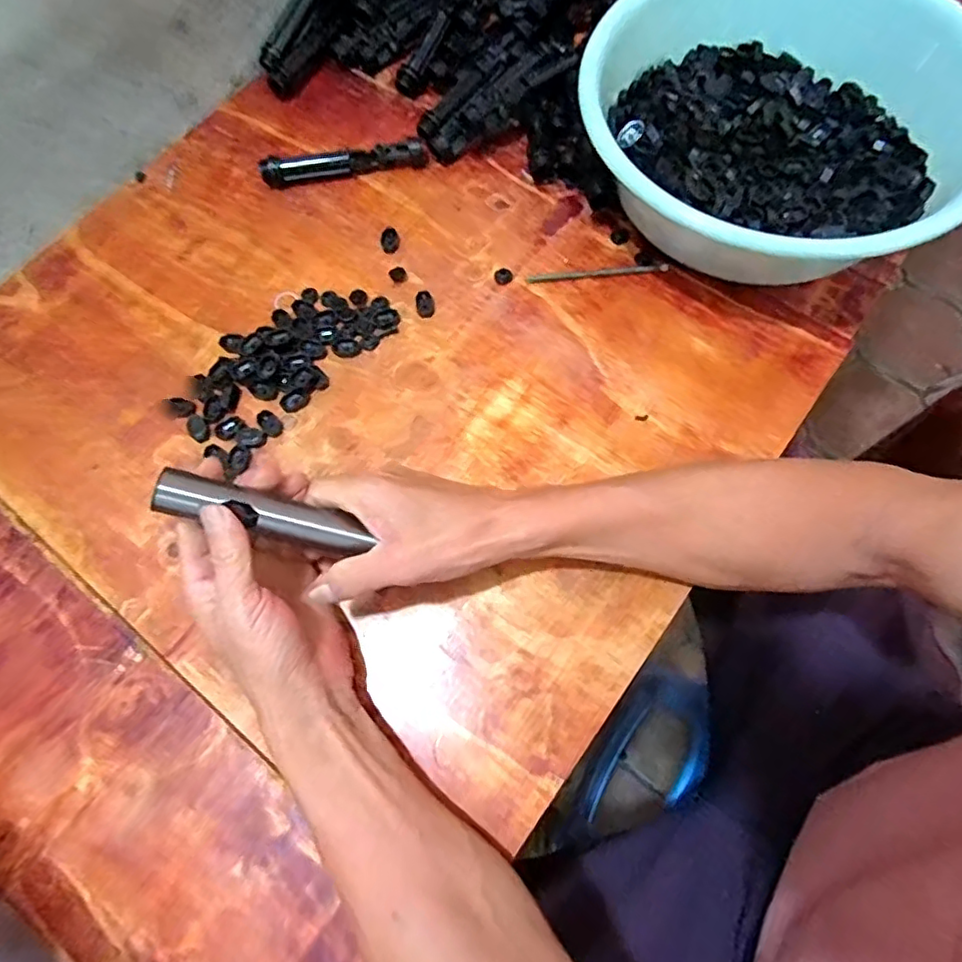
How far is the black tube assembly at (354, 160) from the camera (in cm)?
53.9
